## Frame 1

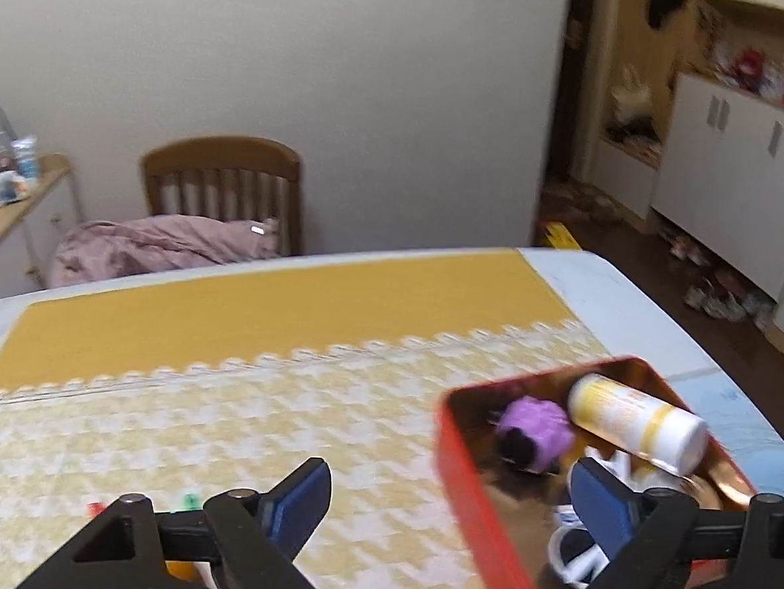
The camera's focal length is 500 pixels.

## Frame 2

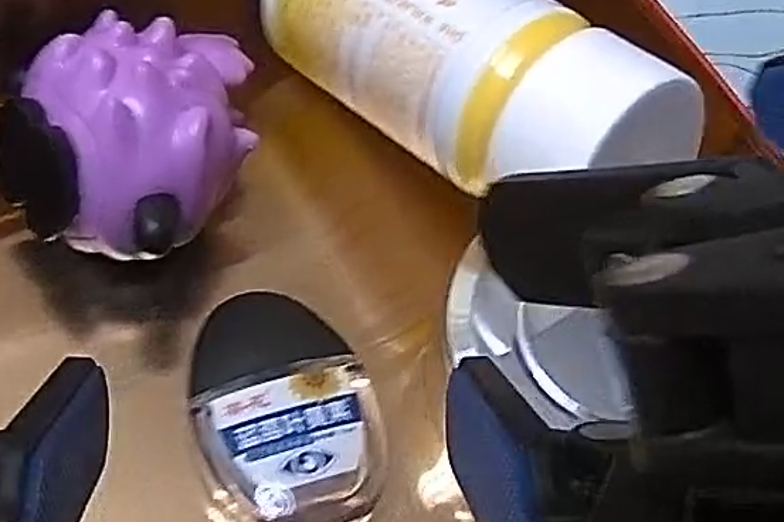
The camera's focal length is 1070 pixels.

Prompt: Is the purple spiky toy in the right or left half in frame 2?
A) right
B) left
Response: B) left

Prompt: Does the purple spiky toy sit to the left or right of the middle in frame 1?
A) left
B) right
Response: B) right

